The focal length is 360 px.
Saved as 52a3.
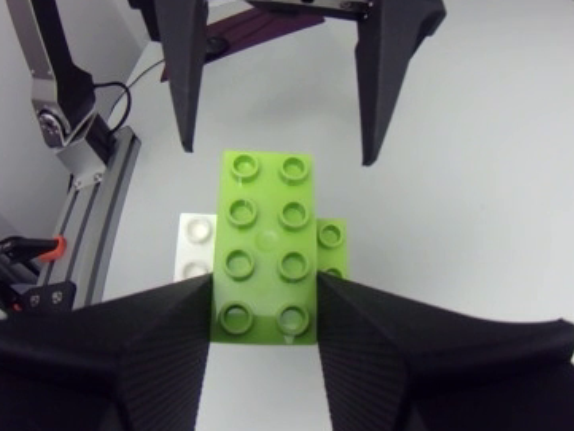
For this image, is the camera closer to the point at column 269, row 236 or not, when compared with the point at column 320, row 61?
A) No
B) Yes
B
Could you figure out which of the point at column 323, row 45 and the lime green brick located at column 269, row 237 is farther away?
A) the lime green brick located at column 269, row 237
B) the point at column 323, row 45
B
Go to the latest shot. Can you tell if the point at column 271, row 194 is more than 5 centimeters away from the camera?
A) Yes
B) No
A
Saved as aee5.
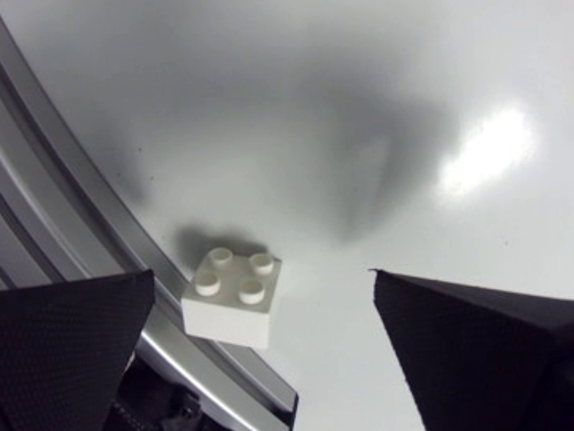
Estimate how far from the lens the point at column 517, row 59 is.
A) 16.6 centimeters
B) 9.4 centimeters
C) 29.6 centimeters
B
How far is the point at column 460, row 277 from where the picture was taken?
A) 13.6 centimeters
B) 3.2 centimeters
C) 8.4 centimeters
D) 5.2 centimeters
A
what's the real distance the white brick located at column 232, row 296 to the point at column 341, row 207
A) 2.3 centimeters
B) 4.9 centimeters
B
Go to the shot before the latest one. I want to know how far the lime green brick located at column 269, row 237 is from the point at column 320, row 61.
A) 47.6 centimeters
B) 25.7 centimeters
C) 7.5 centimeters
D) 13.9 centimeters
A
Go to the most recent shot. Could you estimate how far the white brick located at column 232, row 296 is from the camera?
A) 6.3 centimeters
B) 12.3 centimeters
B
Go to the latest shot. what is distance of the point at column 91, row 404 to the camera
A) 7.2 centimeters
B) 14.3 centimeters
A
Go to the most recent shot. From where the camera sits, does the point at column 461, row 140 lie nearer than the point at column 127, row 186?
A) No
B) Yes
B
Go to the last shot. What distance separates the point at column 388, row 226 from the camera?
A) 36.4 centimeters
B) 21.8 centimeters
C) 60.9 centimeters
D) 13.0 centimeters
D
